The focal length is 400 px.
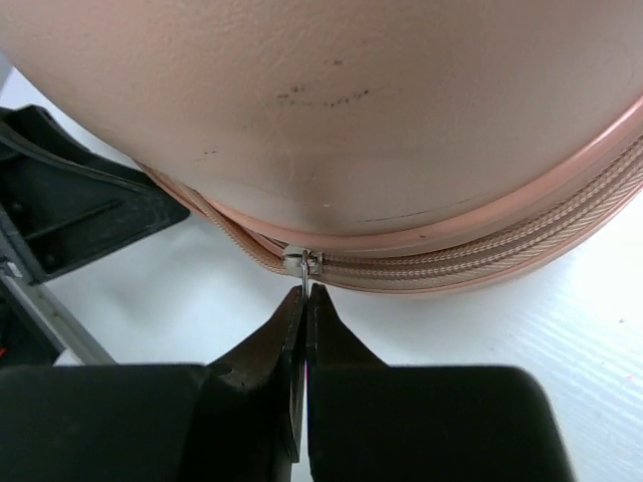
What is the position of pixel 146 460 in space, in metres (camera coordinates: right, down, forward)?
(-0.013, 0.016, 0.029)

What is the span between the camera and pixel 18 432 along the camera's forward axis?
31 mm

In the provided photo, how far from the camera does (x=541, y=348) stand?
0.193m

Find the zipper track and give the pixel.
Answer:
(472,263)

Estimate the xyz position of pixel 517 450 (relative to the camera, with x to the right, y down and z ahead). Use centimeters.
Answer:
(1.4, 1.5, 2.9)

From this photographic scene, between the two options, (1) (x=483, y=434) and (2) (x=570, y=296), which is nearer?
(1) (x=483, y=434)

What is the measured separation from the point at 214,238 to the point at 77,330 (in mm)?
173

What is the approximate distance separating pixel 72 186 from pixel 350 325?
0.567 ft

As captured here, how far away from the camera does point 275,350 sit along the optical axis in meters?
0.087

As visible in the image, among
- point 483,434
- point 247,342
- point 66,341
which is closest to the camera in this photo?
point 483,434

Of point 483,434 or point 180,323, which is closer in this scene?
point 483,434

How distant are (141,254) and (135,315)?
5.1 centimetres

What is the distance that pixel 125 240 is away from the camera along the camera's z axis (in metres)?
0.225

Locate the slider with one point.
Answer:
(299, 262)

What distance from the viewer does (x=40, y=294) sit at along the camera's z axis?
395 millimetres

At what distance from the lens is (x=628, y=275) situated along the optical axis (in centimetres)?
18.3

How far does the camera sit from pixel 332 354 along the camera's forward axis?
0.083 m

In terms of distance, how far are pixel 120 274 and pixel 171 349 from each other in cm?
9.2

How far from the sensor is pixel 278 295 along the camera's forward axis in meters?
0.265
